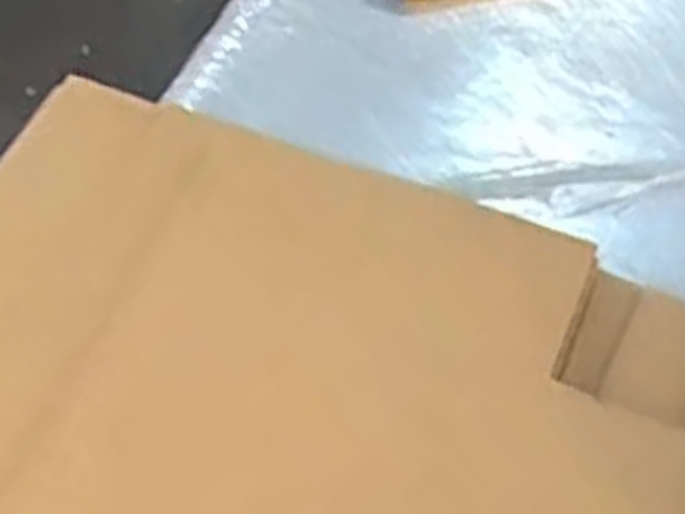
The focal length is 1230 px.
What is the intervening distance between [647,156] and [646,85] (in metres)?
0.056

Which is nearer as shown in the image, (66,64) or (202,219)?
(202,219)

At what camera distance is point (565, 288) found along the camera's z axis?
58.2 centimetres

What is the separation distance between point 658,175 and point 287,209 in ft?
1.001

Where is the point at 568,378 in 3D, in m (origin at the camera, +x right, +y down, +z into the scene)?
(0.104, 0.056, 0.566)

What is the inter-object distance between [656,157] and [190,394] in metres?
0.380

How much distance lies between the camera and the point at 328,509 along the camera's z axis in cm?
52.9

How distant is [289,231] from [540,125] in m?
0.285

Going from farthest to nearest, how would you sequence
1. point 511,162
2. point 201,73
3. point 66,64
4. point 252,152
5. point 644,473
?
1. point 66,64
2. point 201,73
3. point 511,162
4. point 252,152
5. point 644,473

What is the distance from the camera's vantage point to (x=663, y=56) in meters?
0.829

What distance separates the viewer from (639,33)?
83.8 cm

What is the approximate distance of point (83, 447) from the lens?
0.550 metres

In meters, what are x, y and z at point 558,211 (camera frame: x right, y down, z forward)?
(0.135, -0.029, 0.771)

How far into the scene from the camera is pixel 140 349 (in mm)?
566

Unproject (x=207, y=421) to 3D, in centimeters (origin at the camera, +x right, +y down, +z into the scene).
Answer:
(-6.0, 7.4, 54.7)

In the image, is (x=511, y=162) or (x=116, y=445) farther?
(x=511, y=162)

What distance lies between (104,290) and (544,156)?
13.03 inches

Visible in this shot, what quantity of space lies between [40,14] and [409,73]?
3.469ft

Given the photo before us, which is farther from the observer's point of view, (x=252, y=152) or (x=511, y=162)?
(x=511, y=162)

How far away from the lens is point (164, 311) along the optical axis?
1.871 ft

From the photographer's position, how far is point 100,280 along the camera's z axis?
586mm

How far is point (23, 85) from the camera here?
1.746 m

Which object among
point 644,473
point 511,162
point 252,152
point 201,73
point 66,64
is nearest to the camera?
point 644,473
